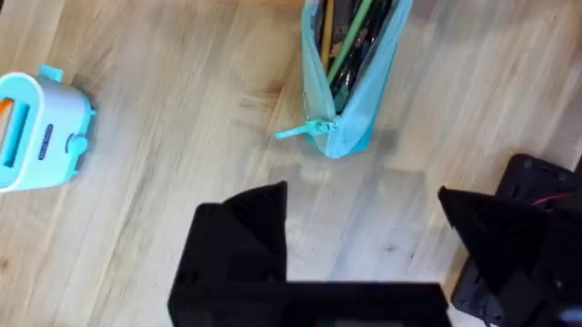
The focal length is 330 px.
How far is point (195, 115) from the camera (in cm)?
43.3
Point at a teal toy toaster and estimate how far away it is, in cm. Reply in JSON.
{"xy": [47, 112], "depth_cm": 38.5}
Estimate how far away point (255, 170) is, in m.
0.427
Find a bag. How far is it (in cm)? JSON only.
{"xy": [338, 132], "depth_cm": 34.9}
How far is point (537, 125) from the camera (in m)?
0.391
